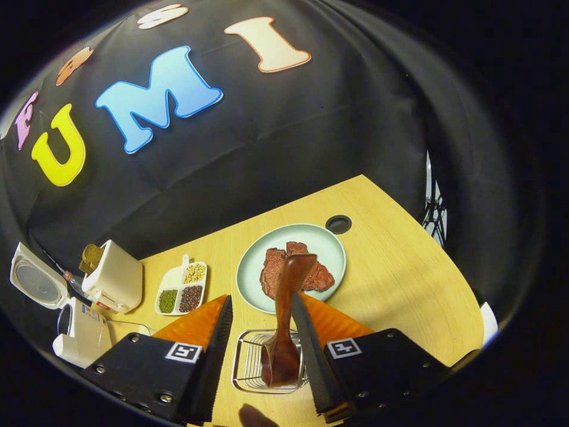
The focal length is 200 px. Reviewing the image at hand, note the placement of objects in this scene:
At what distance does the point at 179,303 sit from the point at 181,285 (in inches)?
2.11

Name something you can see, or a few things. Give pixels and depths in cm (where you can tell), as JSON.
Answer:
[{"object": "pale green plate", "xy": [248, 267], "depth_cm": 34.5}, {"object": "dark wooden spoon", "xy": [287, 308], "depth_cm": 13.3}, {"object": "cooker", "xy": [82, 335]}, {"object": "wire chopstick holder", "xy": [247, 363]}]

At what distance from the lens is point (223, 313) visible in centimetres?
10.5

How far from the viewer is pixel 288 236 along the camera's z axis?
375mm

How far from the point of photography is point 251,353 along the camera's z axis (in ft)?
0.682

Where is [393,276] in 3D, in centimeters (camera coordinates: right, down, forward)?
(17.7, 10.8, 25.0)

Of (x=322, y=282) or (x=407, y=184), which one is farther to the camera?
(x=407, y=184)

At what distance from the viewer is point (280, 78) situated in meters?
0.392

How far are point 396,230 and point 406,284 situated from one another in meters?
0.120

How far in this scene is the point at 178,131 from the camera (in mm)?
417

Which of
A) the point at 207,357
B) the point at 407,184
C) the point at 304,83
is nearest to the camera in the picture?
the point at 207,357

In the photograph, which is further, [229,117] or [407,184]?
[407,184]

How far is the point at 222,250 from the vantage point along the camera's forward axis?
16.92 inches

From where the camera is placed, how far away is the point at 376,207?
1.223 ft

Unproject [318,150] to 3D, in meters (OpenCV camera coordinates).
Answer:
(0.104, -0.208, 0.522)

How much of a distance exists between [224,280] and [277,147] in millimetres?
407

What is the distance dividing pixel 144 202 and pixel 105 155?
0.790 feet

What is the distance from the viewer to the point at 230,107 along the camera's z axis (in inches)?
16.42
